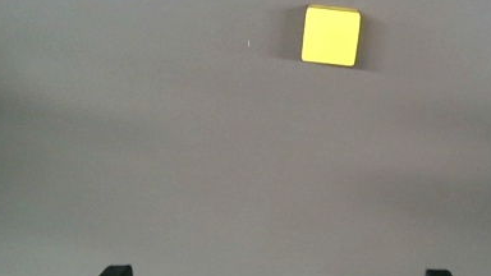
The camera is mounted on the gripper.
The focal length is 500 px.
Please check if the yellow block's width goes beyond 7 centimetres.
[a] Yes
[b] No
[b]
